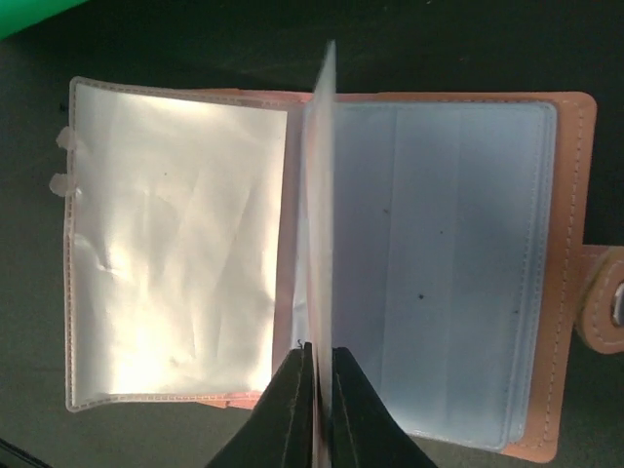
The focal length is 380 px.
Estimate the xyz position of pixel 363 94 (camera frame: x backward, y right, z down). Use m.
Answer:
(-0.119, 0.017, -0.044)

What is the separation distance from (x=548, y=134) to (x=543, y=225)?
2.5 centimetres

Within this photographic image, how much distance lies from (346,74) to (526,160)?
59mm

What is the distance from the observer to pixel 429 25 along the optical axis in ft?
0.370

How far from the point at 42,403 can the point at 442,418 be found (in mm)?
164

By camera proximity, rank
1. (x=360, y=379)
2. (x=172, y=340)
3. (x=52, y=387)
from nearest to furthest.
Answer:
(x=360, y=379), (x=172, y=340), (x=52, y=387)

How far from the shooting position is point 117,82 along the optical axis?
5.59 inches

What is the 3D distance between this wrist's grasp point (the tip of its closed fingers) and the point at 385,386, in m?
0.029

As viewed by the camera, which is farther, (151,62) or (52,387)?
(52,387)

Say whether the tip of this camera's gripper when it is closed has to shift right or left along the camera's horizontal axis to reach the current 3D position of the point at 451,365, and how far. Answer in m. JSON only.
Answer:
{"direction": "right", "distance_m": 0.038}

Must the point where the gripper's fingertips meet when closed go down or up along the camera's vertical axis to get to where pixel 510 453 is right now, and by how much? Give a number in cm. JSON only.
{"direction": "down", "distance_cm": 3.1}

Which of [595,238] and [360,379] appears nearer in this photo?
[360,379]

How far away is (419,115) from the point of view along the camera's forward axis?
0.352 ft

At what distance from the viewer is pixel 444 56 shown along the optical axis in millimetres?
112

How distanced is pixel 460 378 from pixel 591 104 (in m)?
0.083

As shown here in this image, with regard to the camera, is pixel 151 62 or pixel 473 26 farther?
pixel 151 62

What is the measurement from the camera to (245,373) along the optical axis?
124mm

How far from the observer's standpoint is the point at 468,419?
10.9 cm

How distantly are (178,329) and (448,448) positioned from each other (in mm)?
95

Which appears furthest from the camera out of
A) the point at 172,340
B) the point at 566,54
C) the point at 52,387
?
the point at 52,387

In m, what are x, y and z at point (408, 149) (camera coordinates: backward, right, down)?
(-0.109, 0.029, -0.024)

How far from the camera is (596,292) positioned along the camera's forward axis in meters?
0.102

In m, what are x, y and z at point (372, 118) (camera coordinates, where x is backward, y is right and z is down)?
(-0.110, 0.019, -0.034)

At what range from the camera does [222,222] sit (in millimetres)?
121

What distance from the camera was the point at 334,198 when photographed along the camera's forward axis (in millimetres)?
112

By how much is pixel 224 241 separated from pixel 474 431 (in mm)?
93

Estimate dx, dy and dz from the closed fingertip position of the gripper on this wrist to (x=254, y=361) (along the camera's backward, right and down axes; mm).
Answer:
(-27, -20, 7)
